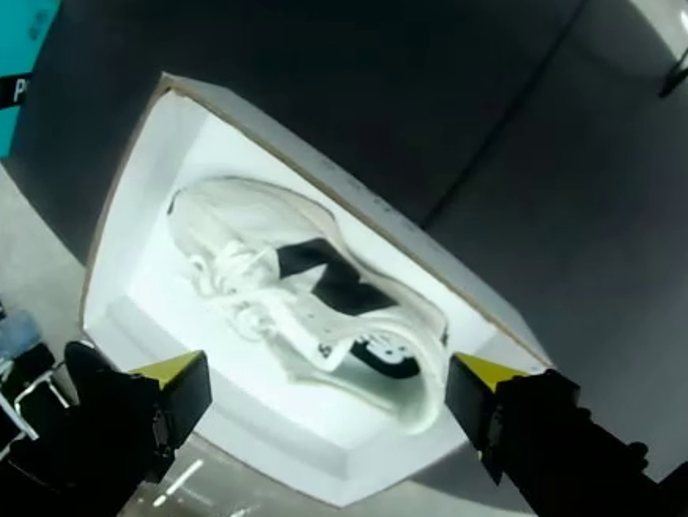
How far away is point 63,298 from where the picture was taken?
0.401 m

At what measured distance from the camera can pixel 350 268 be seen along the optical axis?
270 mm

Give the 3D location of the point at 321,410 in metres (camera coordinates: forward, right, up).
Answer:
(0.382, -0.026, -0.189)

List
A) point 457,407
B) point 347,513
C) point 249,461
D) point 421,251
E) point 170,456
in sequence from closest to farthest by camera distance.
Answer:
point 170,456 < point 457,407 < point 421,251 < point 249,461 < point 347,513

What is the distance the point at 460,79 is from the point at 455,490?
583mm

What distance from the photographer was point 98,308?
0.298 metres

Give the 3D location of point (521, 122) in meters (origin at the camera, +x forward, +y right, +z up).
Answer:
(0.256, 0.165, 0.121)

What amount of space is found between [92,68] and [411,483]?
74.1cm

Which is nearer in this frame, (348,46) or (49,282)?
(348,46)

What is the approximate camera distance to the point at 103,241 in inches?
9.56

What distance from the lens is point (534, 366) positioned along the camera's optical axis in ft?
0.761

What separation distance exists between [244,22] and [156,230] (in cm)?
23.9

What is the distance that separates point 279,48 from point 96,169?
27.0 centimetres

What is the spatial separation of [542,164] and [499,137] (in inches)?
2.02

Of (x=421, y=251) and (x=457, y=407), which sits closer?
(x=457, y=407)

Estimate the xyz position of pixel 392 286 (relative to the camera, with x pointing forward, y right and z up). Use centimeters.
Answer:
(30.7, 4.5, -2.6)

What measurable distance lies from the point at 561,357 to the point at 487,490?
0.299m

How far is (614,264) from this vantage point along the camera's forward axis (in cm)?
28.6

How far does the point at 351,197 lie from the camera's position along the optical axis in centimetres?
22.2

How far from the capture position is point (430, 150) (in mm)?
276

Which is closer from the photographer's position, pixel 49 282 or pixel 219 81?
pixel 219 81

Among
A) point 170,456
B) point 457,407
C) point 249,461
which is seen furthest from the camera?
point 249,461

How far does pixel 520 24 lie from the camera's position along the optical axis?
0.222m
